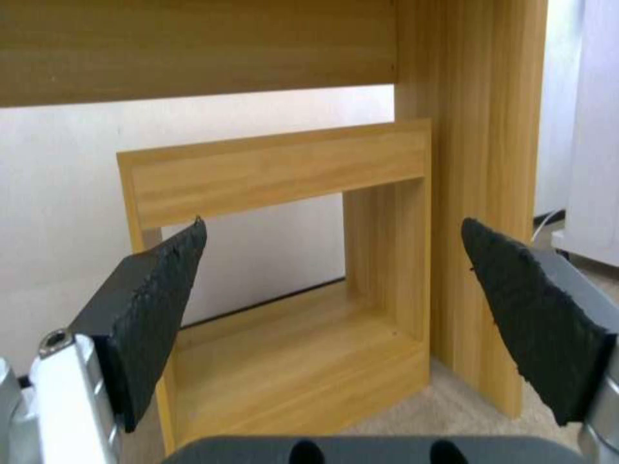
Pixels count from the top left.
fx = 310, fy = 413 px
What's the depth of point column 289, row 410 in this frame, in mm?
about 658 millimeters

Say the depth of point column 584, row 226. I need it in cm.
about 116.9 centimeters

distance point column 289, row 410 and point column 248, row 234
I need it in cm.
about 52.6 centimeters

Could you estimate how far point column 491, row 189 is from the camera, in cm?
about 62.6 centimeters

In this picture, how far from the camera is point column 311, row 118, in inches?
about 43.0 inches

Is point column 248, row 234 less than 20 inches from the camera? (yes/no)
no

